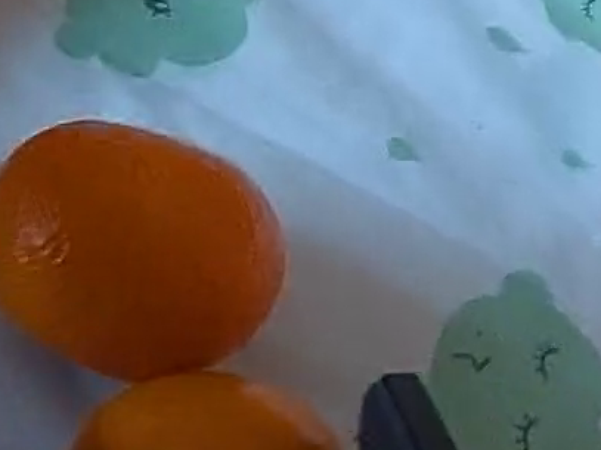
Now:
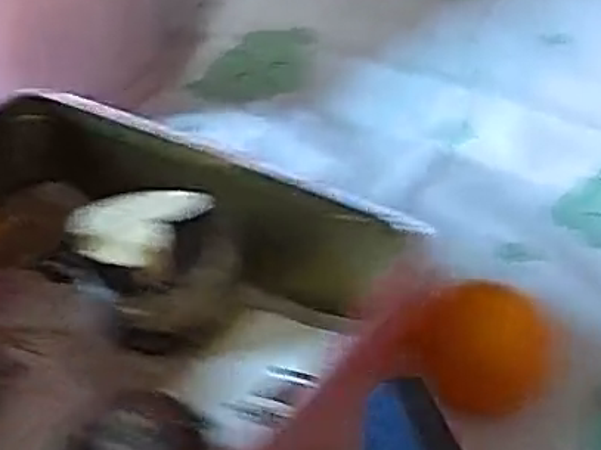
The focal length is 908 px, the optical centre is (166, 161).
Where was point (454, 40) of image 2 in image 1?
out of view
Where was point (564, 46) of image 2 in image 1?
out of view
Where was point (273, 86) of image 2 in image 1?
out of view
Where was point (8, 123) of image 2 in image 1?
out of view
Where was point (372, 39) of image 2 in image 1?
out of view
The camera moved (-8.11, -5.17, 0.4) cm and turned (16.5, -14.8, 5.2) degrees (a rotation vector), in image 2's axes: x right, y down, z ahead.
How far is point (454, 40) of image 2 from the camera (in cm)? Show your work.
In image 1: out of view, so can't triangulate
Depth ≈ 38.4 cm
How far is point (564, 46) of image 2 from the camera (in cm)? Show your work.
In image 1: out of view, so can't triangulate
Depth ≈ 36.4 cm
